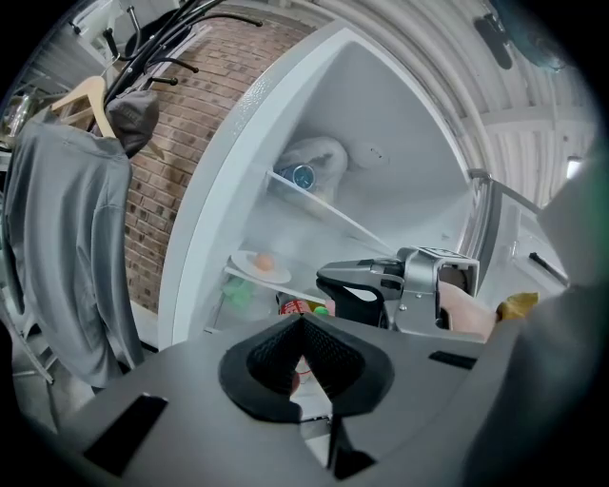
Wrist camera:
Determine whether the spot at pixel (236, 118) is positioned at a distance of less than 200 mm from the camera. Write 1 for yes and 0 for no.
1

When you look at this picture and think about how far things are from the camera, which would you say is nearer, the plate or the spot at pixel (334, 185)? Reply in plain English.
The nearer one is the plate.

